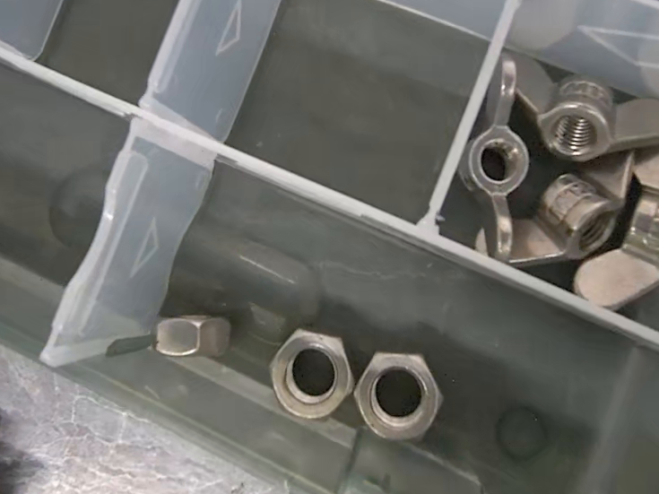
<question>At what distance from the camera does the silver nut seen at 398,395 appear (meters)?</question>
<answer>Somewhere near 0.182 meters.</answer>
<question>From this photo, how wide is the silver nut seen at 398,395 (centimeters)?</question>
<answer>About 2.4 centimeters across.</answer>
